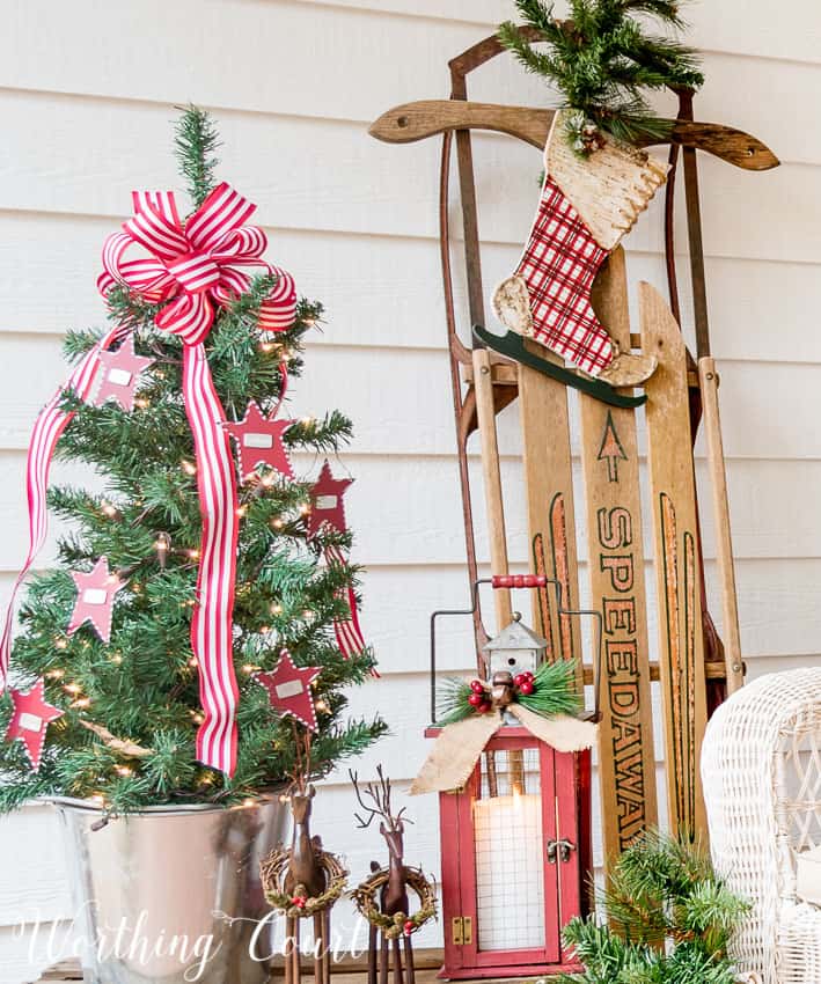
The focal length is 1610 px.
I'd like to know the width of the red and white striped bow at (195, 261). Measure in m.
roughly 0.24 m

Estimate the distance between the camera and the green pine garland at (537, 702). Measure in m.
roughly 1.94 m

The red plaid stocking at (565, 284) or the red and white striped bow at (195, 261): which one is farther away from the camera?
the red plaid stocking

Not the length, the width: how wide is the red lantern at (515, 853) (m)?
roughly 0.18 m

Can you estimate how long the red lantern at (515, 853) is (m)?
roughly 0.48 m

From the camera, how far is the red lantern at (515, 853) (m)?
roughly 1.94 m

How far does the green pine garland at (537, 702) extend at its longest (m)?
roughly 0.17 m

